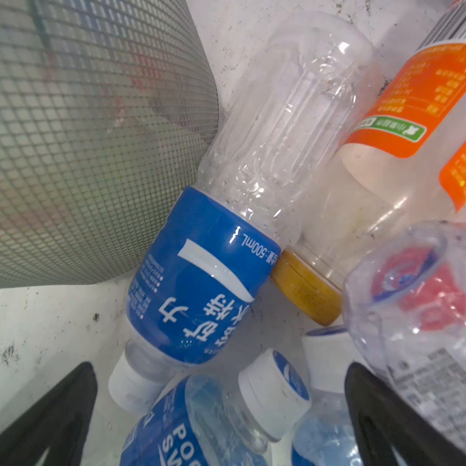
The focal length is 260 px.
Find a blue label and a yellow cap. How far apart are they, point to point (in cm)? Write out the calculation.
Blue label: pixel (210, 259), depth ≈ 11.8 cm
Yellow cap: pixel (305, 287), depth ≈ 12.1 cm
Difference across the image ≈ 4.6 cm
Depth difference = 12.1 - 11.8 = 0.3 cm
Distance = √(difference across the image² + depth difference²) = √(4.6² + 0.3²) = 4.6 cm
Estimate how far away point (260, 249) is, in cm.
12.2
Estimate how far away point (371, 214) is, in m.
0.109
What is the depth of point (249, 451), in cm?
11.4
